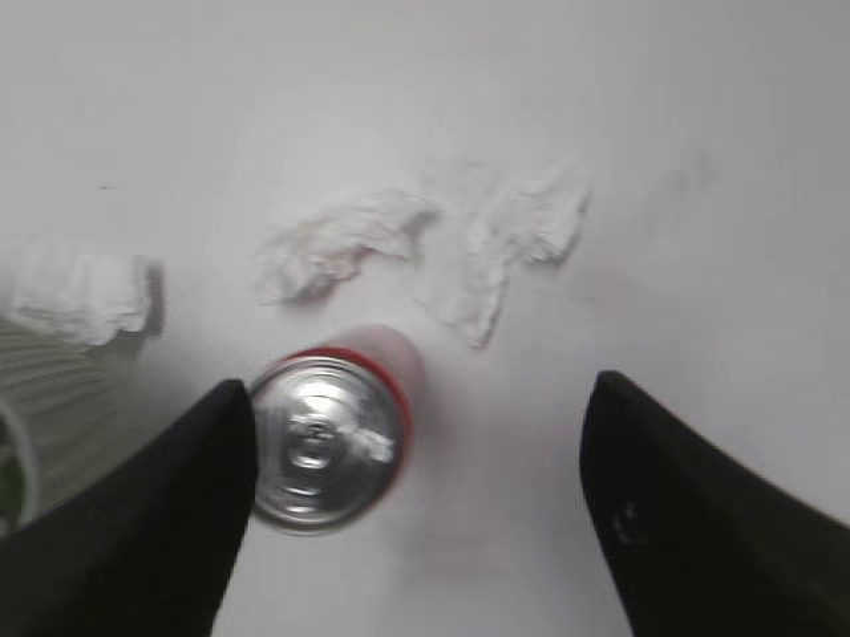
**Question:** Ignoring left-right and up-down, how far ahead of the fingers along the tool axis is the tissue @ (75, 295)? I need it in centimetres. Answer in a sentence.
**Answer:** The approach-axis offset between the TCP and the tissue @ (75, 295) is 21 centimeters.

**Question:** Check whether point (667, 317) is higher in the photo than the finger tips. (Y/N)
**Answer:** Y.

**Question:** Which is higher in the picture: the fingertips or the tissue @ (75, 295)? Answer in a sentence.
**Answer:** In the picture, the tissue @ (75, 295) appears higher than the fingertips.

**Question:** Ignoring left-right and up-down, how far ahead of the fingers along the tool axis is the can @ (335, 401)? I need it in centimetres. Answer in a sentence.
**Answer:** The approach-axis offset between the TCP and the can @ (335, 401) is 7 centimeters.

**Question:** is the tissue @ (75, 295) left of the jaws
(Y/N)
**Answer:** Y

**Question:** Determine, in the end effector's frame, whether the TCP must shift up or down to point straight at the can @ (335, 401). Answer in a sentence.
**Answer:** For pointing at the can @ (335, 401), the required vertical shift in the gripper frame is down.

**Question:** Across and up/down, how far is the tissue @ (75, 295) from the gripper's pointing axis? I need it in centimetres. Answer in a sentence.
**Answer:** The sideways and vertical offset from the gripper's axis to the tissue @ (75, 295) is 17 centimeters to the left and 6 centimeters down.

